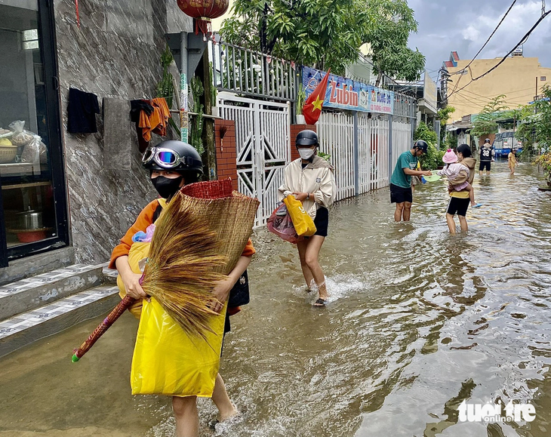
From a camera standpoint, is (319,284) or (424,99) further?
(424,99)

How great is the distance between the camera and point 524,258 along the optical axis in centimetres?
643

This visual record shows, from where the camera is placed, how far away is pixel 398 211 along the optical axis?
9.11 meters

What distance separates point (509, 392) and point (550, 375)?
1.42 ft

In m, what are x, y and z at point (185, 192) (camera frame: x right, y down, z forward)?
(-0.42, -0.12, 2.20)

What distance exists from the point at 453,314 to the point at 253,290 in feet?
7.07

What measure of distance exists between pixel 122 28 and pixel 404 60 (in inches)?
610

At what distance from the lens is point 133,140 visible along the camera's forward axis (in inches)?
239

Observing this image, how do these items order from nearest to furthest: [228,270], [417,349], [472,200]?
[228,270] < [417,349] < [472,200]

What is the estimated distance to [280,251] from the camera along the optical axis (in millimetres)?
7320

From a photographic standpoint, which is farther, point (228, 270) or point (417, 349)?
point (417, 349)

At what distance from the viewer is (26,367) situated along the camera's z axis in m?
3.60

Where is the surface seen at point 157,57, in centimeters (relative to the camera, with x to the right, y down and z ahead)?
(-163, -222, 654)

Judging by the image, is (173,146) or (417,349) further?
(417,349)

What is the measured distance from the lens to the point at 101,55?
18.4 feet

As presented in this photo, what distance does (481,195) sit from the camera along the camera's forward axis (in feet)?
44.7

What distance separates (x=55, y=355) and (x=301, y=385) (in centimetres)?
204

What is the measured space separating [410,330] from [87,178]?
3.89 metres

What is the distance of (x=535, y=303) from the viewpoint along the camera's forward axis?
15.5 ft

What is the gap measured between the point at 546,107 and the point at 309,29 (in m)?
8.26

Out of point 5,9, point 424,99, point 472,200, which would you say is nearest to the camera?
point 5,9

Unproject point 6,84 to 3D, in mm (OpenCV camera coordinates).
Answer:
(-2788, -1384, 4895)

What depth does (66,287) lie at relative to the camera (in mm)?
4758
